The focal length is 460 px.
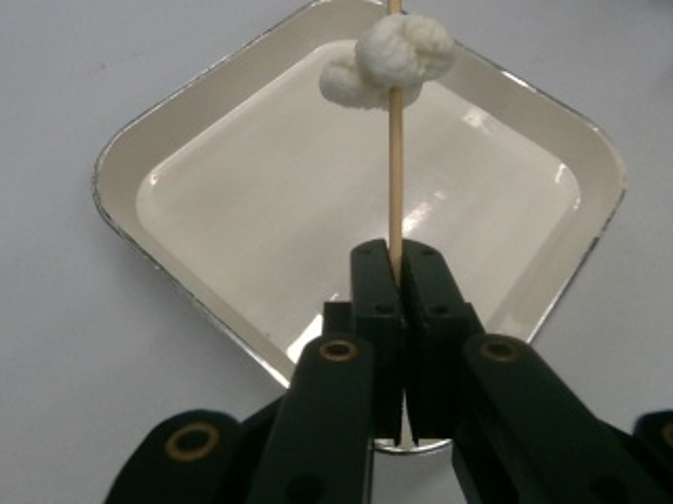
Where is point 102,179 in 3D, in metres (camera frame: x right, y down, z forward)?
(-0.078, -0.024, 0.152)

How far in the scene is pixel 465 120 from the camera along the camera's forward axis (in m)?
0.194

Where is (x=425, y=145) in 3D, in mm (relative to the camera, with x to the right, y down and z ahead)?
(37, -43, 186)

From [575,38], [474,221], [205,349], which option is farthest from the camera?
[575,38]

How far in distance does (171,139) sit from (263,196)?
0.136ft

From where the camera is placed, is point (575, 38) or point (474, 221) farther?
point (575, 38)

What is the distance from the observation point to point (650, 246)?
6.82 inches

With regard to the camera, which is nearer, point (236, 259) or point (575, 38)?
point (236, 259)

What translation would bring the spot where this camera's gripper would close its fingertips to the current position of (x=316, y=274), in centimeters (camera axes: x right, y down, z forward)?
(-1.9, 0.0, 4.5)

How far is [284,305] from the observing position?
6.02 inches

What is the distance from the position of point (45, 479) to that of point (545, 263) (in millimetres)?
172

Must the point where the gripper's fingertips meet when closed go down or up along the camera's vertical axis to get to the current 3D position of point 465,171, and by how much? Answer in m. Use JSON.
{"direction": "up", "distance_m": 0.040}

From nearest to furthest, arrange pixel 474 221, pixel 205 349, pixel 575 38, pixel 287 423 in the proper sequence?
1. pixel 287 423
2. pixel 205 349
3. pixel 474 221
4. pixel 575 38

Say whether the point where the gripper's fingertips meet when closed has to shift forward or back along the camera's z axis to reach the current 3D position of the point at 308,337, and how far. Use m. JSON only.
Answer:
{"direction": "forward", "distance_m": 0.035}

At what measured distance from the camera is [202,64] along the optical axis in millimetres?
204

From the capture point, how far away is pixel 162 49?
0.206 meters

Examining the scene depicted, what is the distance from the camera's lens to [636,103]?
20.9 centimetres

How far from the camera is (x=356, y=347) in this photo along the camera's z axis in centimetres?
7.2

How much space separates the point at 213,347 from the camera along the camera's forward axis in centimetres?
14.7

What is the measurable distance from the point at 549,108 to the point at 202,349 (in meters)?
0.160

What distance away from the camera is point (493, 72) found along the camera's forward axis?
0.187 m

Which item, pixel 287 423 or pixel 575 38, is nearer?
pixel 287 423

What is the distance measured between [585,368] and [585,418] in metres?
0.109

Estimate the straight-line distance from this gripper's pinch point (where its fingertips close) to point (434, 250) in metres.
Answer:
0.018

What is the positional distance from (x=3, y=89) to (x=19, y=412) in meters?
0.136

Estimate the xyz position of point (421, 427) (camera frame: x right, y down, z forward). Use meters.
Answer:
(0.015, 0.030, 0.077)

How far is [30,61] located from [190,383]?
0.529 ft
